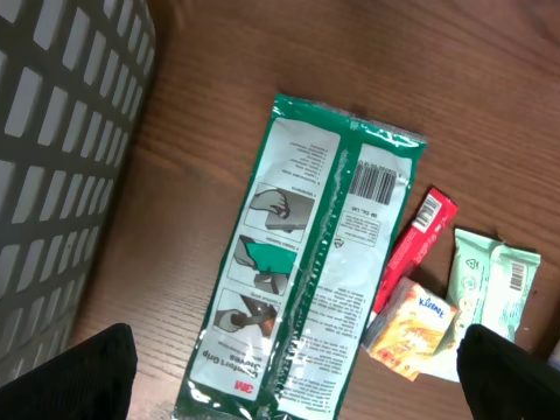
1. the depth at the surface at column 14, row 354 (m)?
I'd say 0.208 metres.
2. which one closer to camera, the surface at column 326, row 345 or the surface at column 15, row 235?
The closer one is the surface at column 15, row 235.
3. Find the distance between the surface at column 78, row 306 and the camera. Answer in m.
Depth: 0.334 metres.
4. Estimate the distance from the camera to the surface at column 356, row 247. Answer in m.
About 0.322 metres.
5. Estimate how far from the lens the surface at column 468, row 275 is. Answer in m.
The camera is 0.323 metres from the surface at column 468, row 275.
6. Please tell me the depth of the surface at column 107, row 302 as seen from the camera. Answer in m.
About 0.334 metres from the camera.
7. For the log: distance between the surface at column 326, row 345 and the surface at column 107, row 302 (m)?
I'd say 0.192 metres.
